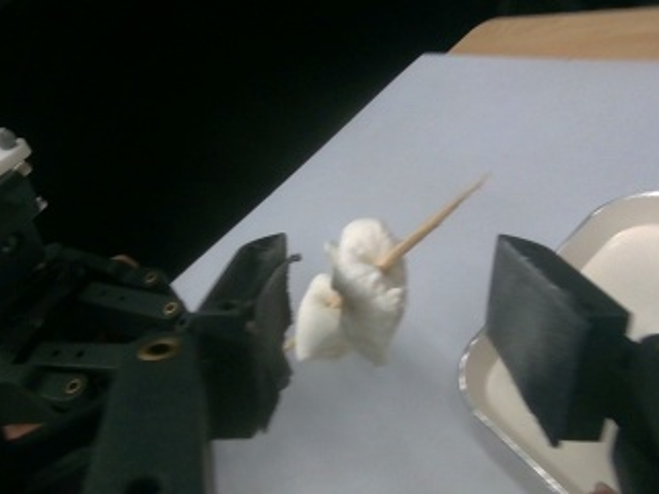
In the real scene, pixel (254, 237) and pixel (468, 258) are separated by 244mm, point to point.
The distance from pixel (151, 387) to pixel (7, 213) is 146mm.
The range from the camera to pixel (9, 268) is 176mm.
Pixel (254, 237) is at a depth of 466mm.
From the look of it, pixel (612, 243) is 238mm from the camera.
